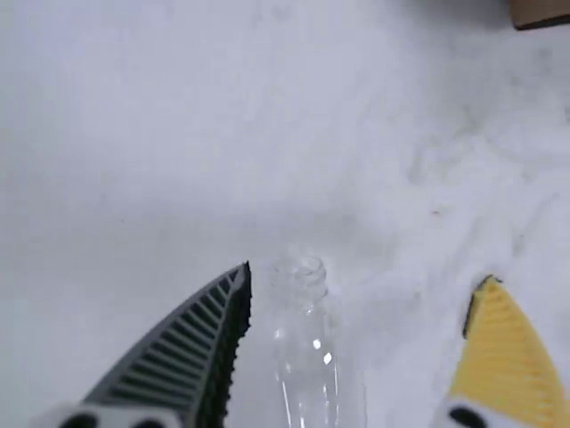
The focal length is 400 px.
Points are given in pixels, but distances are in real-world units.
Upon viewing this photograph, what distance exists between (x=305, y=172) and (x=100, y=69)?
8.2 centimetres

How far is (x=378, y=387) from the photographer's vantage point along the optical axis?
0.18 m

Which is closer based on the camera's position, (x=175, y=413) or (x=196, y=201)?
(x=175, y=413)

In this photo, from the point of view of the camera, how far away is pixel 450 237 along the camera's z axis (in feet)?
0.51

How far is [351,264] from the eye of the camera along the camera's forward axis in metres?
0.16

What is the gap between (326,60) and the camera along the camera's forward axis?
0.14 m

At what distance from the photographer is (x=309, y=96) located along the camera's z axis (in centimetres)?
14.2

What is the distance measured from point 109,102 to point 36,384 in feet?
0.46

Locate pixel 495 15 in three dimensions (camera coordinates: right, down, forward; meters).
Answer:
(0.068, -0.065, 0.130)

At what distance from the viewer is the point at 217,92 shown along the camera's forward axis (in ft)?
0.47

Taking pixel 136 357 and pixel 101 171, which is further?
pixel 101 171

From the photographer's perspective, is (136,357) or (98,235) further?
(98,235)

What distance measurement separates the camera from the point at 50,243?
16.8 cm

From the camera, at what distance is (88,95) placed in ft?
0.48

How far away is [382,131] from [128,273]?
11.7 cm

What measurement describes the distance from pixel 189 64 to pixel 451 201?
4.23 inches

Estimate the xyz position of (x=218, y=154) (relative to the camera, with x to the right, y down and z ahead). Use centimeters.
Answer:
(-2.5, -2.3, 15.1)

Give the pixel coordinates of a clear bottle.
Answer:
[307,356]
